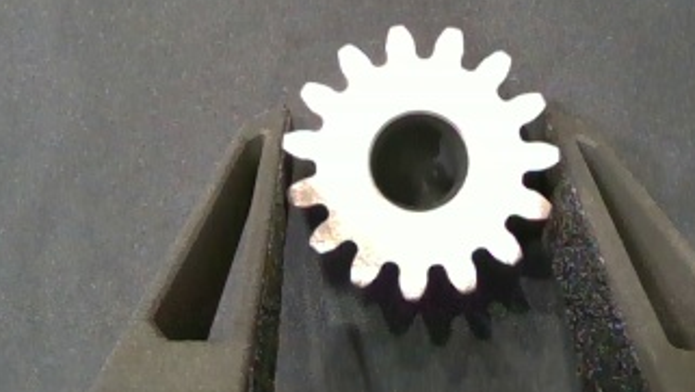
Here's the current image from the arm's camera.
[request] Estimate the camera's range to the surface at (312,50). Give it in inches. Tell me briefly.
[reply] Relative to the camera, the surface at (312,50) sits at a depth of 5 inches.
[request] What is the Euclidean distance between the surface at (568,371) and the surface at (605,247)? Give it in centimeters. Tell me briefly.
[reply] From the surface at (568,371) to the surface at (605,247) it is 5 centimeters.
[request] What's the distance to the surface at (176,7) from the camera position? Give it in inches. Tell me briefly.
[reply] The surface at (176,7) appears at a camera distance of 5 inches.
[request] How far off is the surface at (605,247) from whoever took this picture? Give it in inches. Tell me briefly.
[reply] The estimated depth of the surface at (605,247) from the camera is 4 inches.
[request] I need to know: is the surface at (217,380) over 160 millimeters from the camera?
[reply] No.
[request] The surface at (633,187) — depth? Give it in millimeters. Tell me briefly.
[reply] Along the camera's viewing axis, the surface at (633,187) is 102 millimeters out.
